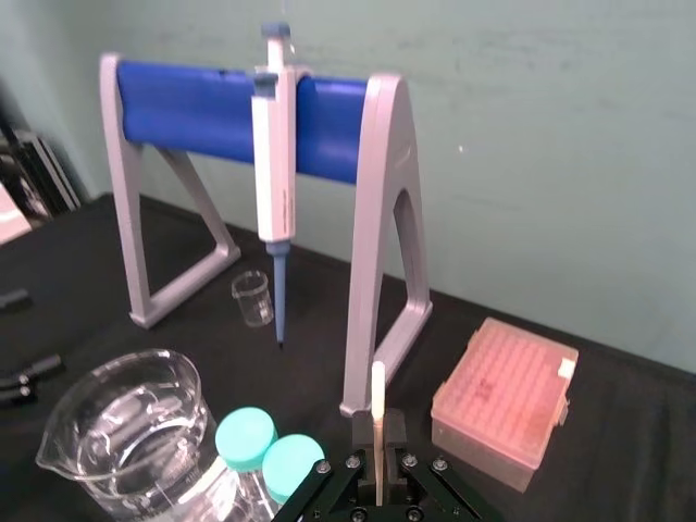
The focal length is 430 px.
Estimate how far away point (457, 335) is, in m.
0.458
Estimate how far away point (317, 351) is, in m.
0.453
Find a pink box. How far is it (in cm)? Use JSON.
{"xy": [506, 397], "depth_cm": 33.7}
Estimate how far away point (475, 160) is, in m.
0.692
